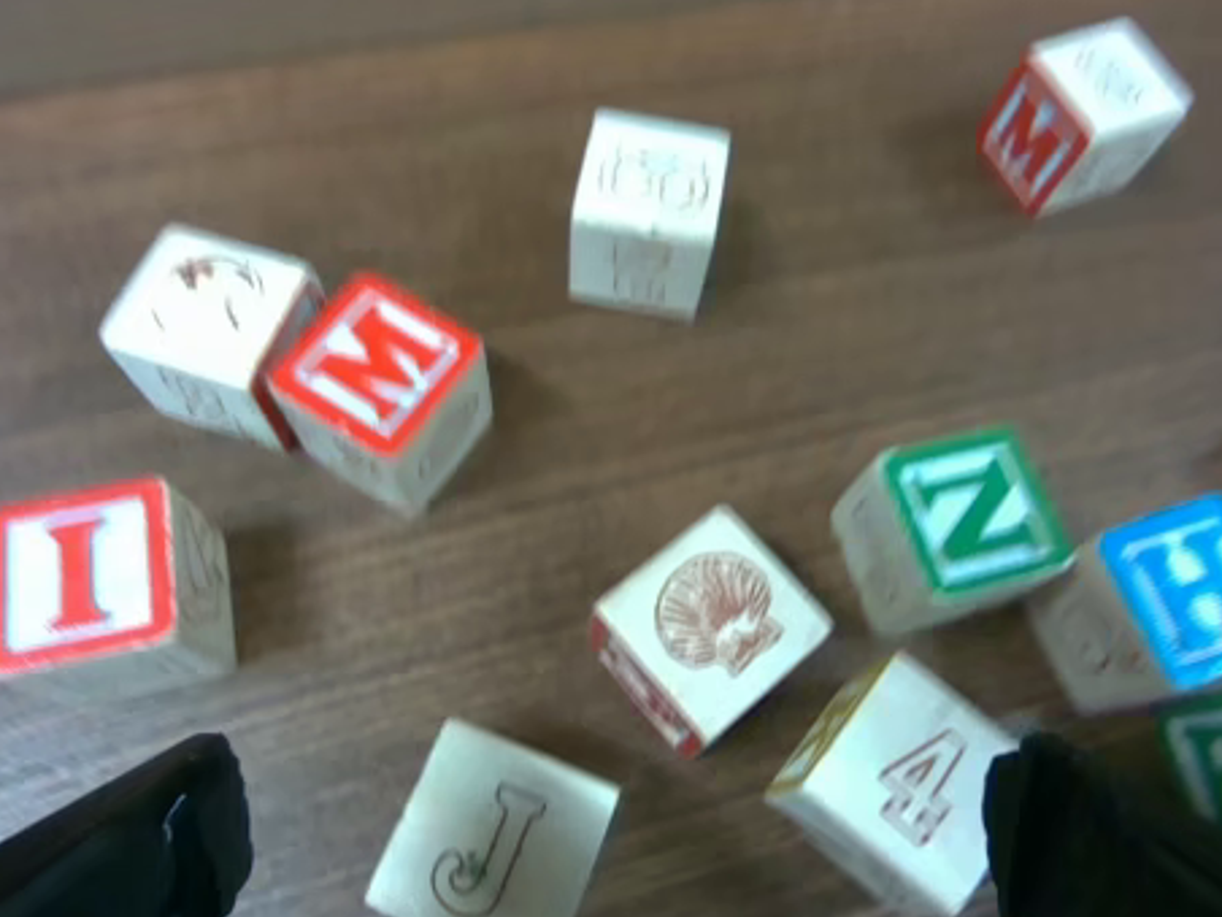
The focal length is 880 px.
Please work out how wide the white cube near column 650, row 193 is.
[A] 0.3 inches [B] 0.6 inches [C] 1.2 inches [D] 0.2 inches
[C]
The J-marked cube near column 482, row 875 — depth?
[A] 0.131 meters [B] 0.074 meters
[A]
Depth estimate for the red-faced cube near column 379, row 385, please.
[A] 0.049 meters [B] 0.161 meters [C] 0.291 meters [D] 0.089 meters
[B]
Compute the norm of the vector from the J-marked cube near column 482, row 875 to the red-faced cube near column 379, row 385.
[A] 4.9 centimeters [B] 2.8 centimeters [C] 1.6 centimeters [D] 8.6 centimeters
[D]
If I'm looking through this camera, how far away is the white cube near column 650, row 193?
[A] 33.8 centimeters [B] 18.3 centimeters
[B]
